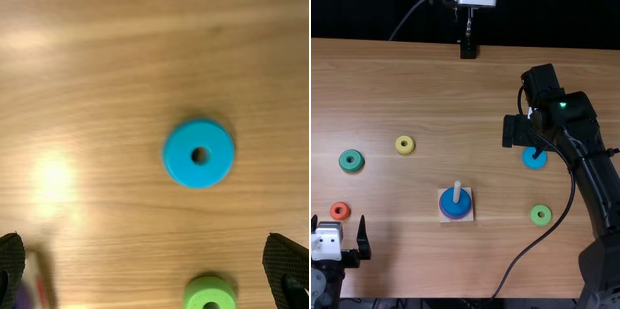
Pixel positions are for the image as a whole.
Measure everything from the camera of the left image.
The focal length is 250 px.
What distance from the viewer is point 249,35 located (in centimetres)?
21.7

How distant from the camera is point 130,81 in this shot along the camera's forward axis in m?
0.222

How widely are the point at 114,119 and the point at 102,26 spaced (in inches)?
3.17

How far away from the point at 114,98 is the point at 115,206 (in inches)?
4.05

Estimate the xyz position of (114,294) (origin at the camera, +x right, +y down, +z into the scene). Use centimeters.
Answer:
(-4.2, 14.9, 26.2)

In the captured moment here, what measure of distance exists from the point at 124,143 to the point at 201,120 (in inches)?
2.85

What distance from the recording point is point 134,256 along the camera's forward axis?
0.254 meters

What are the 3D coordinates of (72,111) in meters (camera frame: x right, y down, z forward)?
(-0.075, -0.040, 0.225)

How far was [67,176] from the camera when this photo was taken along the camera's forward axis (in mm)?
237

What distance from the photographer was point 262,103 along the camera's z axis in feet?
0.747

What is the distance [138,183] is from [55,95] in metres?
0.112

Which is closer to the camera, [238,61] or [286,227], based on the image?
[238,61]

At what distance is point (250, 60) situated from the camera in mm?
221

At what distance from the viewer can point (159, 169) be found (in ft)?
0.778

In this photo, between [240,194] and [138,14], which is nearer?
[138,14]

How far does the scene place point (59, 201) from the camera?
0.241 m

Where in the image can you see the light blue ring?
(182, 161)
